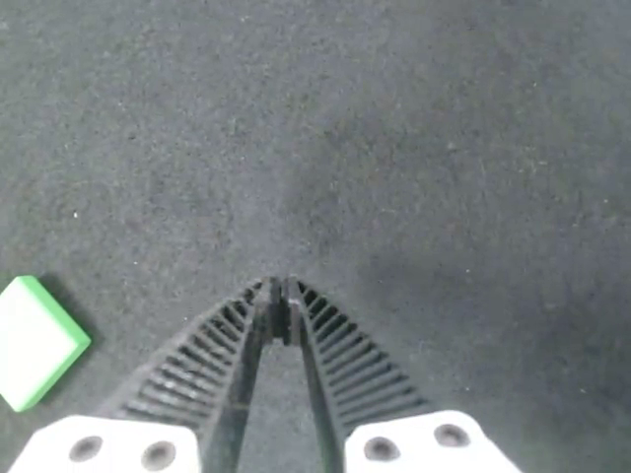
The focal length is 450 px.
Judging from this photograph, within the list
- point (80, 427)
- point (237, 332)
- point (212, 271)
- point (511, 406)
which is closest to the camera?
point (80, 427)

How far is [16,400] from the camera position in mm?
161

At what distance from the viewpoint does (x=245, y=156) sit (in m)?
0.16

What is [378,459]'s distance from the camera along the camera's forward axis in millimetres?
73

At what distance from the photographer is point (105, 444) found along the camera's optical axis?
0.07 meters

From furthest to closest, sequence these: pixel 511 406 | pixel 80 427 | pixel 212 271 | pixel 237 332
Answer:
1. pixel 212 271
2. pixel 511 406
3. pixel 237 332
4. pixel 80 427

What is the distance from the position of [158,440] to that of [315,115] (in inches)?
4.40

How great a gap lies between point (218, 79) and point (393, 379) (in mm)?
121

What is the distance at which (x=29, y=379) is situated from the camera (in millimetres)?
160

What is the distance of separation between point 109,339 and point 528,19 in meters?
0.18

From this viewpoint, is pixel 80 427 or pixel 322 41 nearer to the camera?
pixel 80 427

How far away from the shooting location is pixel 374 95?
149 mm

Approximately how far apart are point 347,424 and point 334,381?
1.0 centimetres

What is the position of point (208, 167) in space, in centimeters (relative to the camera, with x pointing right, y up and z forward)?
(-3.6, 2.2, 16.0)

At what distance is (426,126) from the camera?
0.476 feet

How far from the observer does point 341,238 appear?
149 mm

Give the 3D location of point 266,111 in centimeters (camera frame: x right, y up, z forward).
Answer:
(-1.5, 4.1, 15.6)

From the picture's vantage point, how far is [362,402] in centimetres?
8.3

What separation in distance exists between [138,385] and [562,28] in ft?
0.50

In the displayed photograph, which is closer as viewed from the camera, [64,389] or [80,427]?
[80,427]

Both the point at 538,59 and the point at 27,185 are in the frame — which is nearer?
the point at 538,59

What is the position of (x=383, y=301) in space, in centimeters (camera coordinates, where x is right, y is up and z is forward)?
(2.4, -2.3, 14.6)

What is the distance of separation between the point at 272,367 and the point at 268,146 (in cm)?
7.6
